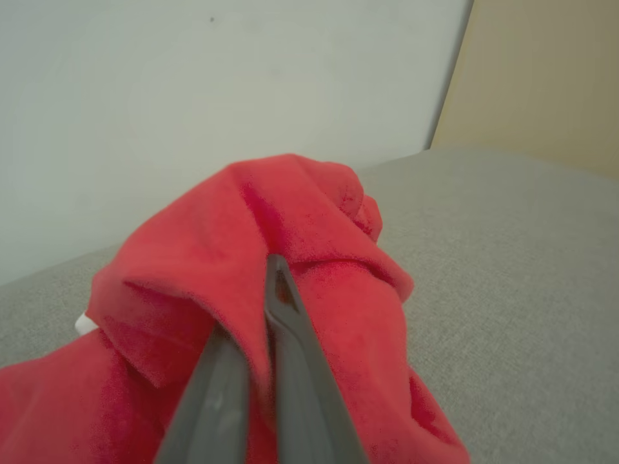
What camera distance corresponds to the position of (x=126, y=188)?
0.39 metres

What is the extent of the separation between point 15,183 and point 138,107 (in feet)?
0.51

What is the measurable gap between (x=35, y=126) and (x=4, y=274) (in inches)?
6.85

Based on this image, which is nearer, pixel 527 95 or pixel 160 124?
pixel 160 124

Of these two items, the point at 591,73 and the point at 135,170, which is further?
the point at 591,73

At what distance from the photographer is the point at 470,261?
0.30 metres

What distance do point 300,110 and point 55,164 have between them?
358 mm

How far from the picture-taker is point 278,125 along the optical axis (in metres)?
0.51

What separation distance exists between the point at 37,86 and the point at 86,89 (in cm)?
4.5

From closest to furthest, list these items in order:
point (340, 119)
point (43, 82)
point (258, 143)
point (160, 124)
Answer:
point (43, 82) → point (160, 124) → point (258, 143) → point (340, 119)

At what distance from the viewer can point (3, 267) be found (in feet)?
1.04

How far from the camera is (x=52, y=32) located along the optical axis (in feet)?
0.91

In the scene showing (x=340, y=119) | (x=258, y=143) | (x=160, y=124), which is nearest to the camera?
(x=160, y=124)

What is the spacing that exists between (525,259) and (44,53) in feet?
1.62

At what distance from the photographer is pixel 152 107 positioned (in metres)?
0.38

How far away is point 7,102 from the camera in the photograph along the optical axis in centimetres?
27.0

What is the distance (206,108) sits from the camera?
1.390ft

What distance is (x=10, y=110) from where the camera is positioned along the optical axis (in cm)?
27.5

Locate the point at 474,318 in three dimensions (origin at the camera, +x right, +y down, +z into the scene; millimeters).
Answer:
(119, 63, 238)

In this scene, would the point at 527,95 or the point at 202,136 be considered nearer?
the point at 202,136

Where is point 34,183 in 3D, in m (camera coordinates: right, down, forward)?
(-0.297, -0.054, 0.312)

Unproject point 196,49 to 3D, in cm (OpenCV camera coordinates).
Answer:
(-13.6, -21.9, 38.1)

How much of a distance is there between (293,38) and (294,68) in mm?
38
